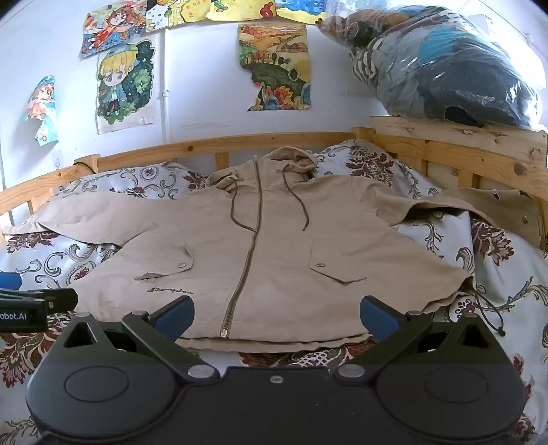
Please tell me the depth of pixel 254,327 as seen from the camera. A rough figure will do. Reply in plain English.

Seen from the camera, pixel 254,327 lies at a depth of 272 mm.

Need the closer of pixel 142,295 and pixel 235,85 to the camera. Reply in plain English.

Of pixel 142,295 and pixel 235,85, the camera is closer to pixel 142,295.

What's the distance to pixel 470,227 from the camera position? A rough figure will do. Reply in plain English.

Pixel 470,227 lies at roughly 305 mm from the camera.

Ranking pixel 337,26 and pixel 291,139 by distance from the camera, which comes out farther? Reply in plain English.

In terms of distance to the camera, between pixel 337,26 and pixel 291,139 the larger belongs to pixel 291,139.

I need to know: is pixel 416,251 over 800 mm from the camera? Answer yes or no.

No.

